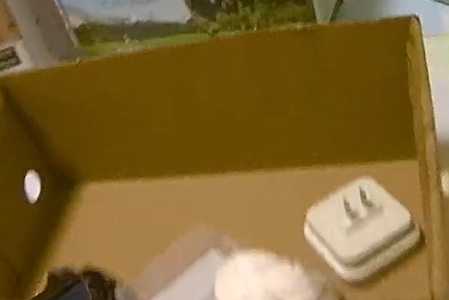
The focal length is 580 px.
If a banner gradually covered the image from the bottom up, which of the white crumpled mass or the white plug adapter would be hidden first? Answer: the white crumpled mass
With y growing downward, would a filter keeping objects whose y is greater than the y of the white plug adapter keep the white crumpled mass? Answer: yes
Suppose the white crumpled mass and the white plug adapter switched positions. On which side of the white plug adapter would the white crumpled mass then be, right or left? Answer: right
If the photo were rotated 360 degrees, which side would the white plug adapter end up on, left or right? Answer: right
